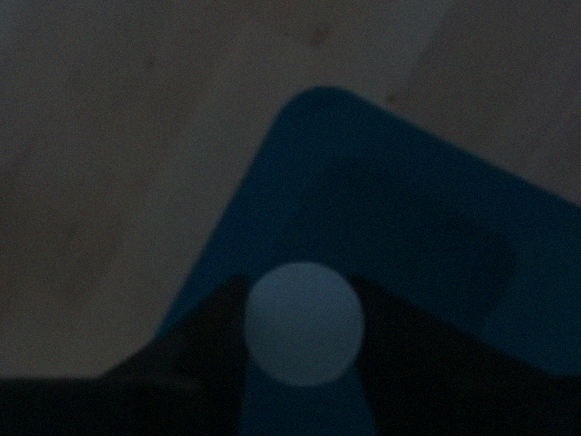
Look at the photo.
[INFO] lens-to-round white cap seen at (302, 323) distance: 88 millimeters.
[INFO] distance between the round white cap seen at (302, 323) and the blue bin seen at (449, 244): 136 millimeters.
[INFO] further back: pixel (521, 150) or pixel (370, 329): Pixel (521, 150).
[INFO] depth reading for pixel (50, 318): 243 millimeters.
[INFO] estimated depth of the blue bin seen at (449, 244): 203 millimeters.
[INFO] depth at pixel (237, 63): 227 millimeters.
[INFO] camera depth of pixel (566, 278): 194 millimeters.
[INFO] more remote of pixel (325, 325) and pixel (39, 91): Pixel (39, 91).
